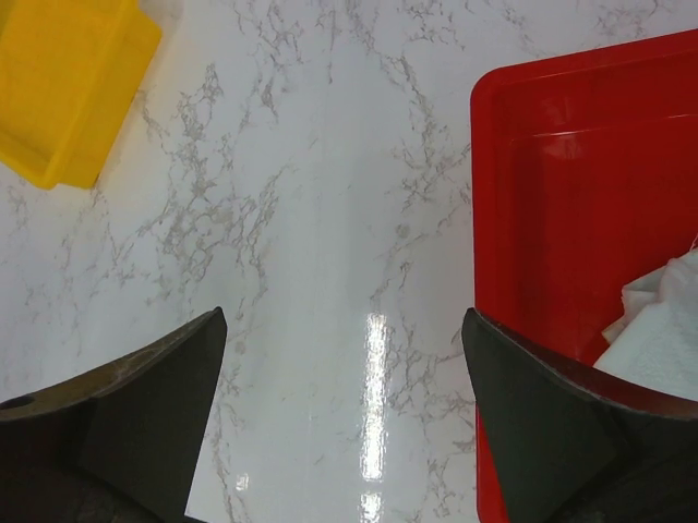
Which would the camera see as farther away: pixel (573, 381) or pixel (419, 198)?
The farther one is pixel (419, 198).
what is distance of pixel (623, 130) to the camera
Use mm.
Roughly 303 millimetres from the viewpoint.
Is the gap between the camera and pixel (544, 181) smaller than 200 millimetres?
no
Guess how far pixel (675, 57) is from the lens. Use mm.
I'd estimate 243 millimetres.
